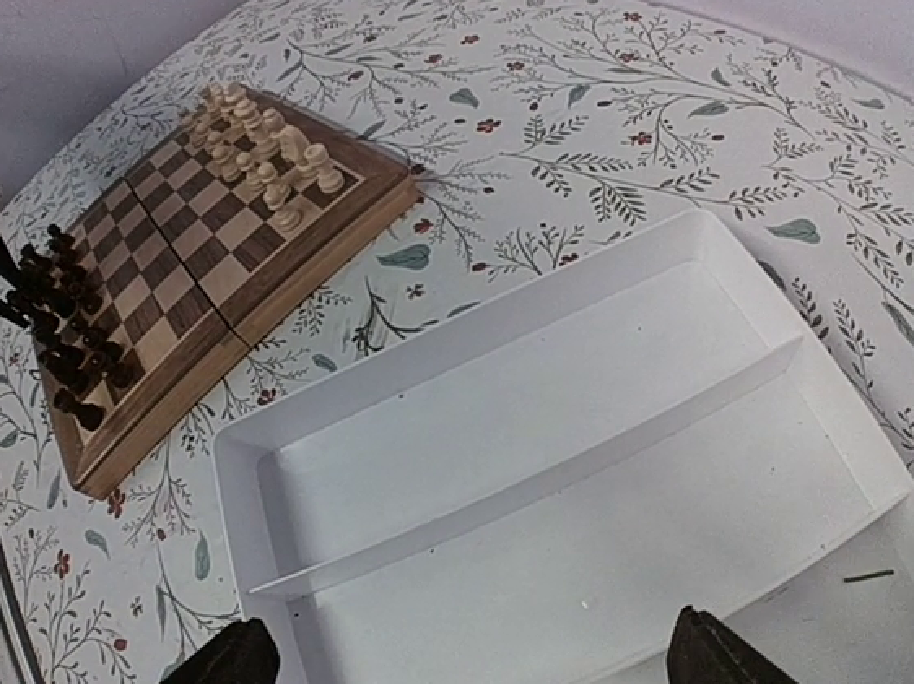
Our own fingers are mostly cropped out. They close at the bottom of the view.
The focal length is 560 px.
Counting only the direction the gripper points, the white tray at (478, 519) is ahead of the jaw tips by 0.117 m.
From the current fingertip position, the board at (186, 259) is reached by moving 0.185 m left, 0.010 m up and 0.275 m forward.
